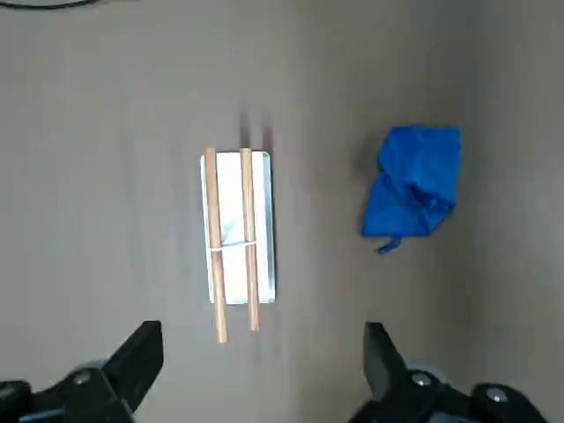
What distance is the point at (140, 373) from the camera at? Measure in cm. Somewhere near 12.0 centimeters.
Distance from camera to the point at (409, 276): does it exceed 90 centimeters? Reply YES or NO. NO
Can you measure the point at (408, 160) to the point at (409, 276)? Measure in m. roughly 0.186 meters
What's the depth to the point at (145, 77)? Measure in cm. Its depth is about 50.6 centimeters.
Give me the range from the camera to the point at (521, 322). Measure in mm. Around 568 millimeters.
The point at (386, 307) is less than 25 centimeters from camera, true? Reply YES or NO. NO
